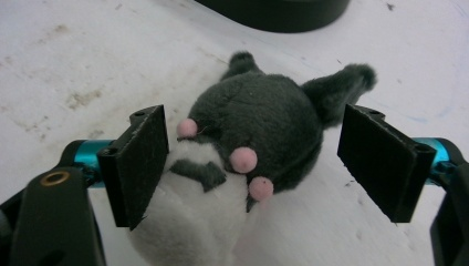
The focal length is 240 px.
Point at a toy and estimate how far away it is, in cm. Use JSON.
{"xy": [243, 156], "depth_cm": 9.6}
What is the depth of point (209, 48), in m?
0.19
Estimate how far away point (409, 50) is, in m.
0.21
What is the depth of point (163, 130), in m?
0.10
